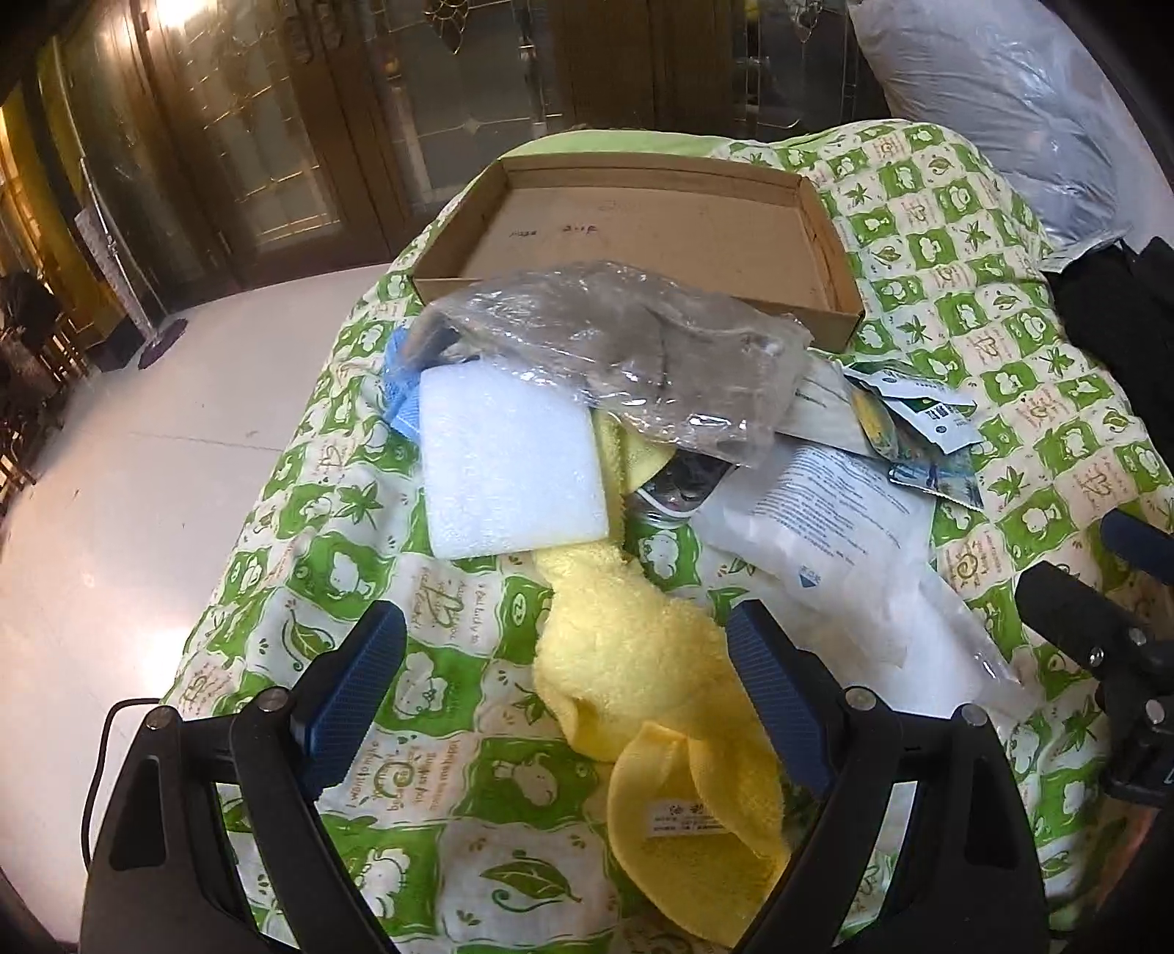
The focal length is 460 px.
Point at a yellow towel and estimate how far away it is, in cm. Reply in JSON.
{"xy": [646, 683], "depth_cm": 13.7}
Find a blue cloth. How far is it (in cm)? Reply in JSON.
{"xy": [400, 382], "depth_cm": 20.2}
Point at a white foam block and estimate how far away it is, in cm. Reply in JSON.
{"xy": [511, 467], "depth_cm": 17.2}
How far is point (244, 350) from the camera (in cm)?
110.2
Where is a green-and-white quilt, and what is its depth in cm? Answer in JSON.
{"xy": [331, 573], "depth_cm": 17.3}
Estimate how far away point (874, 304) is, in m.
0.274
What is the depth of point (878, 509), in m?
0.195
